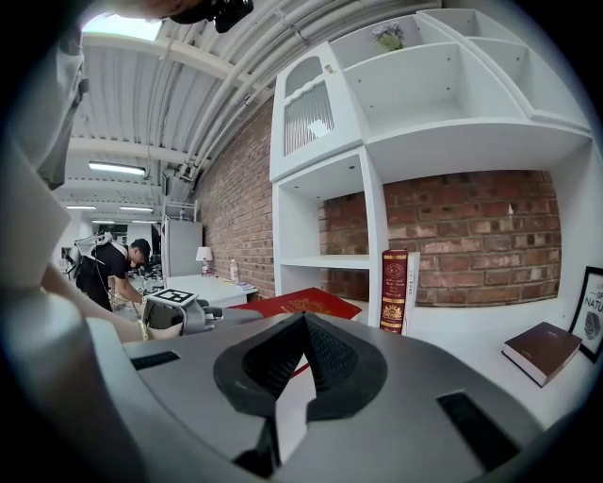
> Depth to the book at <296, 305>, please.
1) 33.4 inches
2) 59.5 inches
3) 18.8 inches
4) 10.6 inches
4
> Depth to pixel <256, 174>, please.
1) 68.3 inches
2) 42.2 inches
2
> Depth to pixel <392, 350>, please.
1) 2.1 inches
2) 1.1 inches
1
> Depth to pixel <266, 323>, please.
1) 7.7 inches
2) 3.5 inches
2
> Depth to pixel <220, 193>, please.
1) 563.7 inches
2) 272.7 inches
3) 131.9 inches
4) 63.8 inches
4
